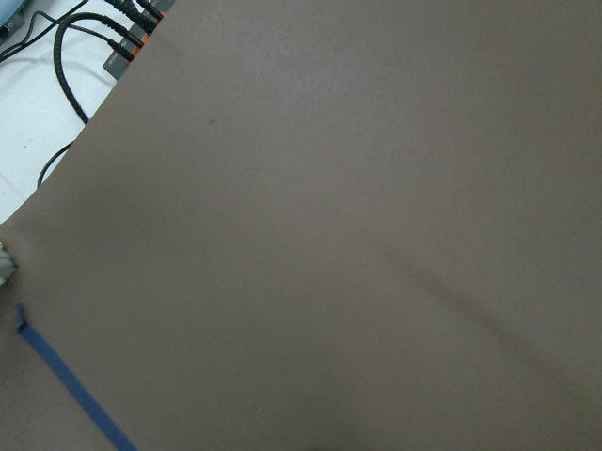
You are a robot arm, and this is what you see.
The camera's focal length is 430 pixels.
How far into the scene is pixel (193,50), counting from the camera? (Unit: millimeters) No need to be exact.
292 millimeters
Say which is nearer to the lens: pixel (522,285) or pixel (262,48).
pixel (522,285)
What distance separates pixel (124,130) from the camera? (Unit: millimeters) No need to be exact.
297 millimeters
What's the camera's distance to pixel (162,183)? (Unit: millimeters) No need to be exact.
283 millimeters
What distance is pixel (254,241) from the camera at? (Unit: millimeters) No need to be exact.
261 millimeters
Estimate the real-world distance between pixel (193,50) and pixel (262,48). (Unit: millimeters) No need to be exact.
50 millimeters
